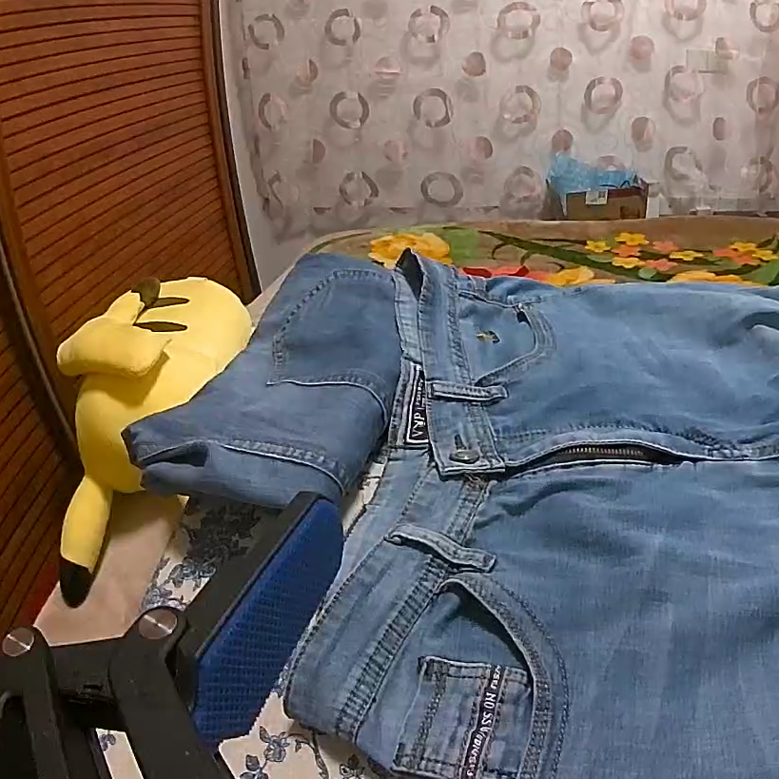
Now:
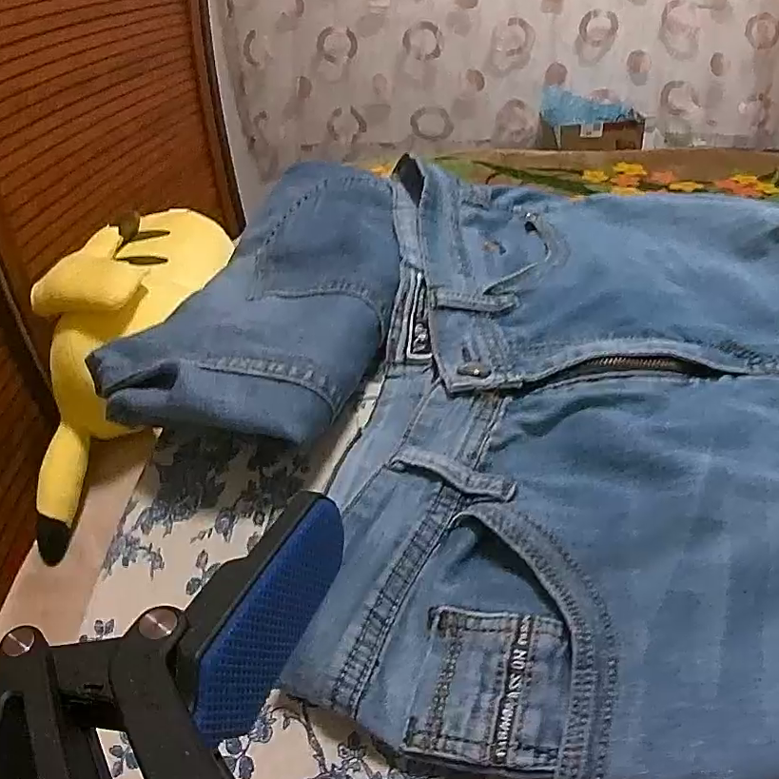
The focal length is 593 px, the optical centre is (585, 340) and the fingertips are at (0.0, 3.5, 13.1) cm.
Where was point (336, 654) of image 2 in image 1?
[341, 691]
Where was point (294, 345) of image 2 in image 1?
[308, 433]
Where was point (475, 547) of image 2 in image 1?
[458, 609]
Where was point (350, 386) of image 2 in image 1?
[356, 468]
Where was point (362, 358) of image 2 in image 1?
[367, 443]
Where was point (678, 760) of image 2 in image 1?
out of view
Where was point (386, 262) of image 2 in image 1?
[389, 357]
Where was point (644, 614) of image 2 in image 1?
[595, 669]
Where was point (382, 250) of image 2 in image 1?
[386, 345]
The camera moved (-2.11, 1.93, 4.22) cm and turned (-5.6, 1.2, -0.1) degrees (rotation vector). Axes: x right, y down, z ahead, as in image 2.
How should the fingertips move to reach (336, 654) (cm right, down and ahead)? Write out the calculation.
Same point in image 1: (341, 691)
Lens distortion: too large to triangulate
Depth by eye ~ 16.8 cm
Right of the camera ~ -8.5 cm
Down from the camera ~ 10.7 cm
From the fingertips = (right, down, depth) - fingertips = (-8.5, 10.7, 16.8) - (0.0, 3.5, 13.1) = (-8.5, 7.2, 3.7) cm
Would the fingertips close on that exact spot? no
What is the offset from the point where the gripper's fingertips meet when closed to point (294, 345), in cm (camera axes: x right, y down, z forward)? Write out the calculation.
Same point in image 1: (308, 433)
Lens distortion: too large to triangulate
Depth by eye ~ 25.9 cm
Right of the camera ~ -13.9 cm
Down from the camera ~ 0.2 cm
From the fingertips = (right, down, depth) - fingertips = (-13.9, 0.2, 25.9) - (0.0, 3.5, 13.1) = (-13.9, -3.3, 12.8) cm
Would the fingertips close on that exact spot? no
